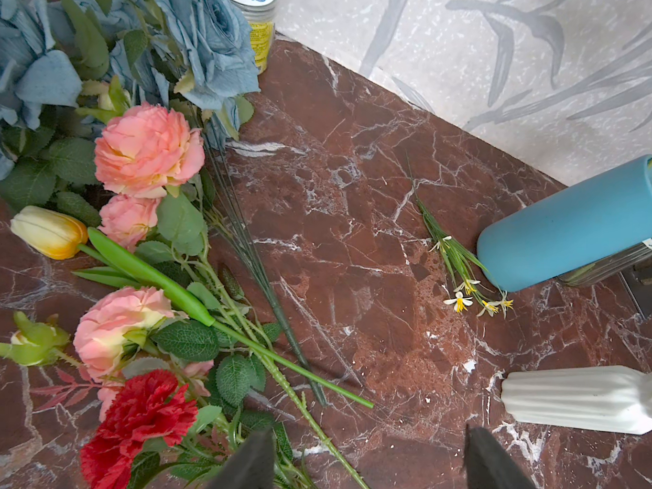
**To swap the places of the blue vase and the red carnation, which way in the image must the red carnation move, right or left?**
right

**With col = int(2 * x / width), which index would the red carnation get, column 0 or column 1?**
column 0

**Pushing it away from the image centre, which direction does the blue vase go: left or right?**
right

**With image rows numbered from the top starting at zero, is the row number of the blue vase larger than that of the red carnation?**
no

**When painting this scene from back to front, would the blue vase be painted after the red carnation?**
no

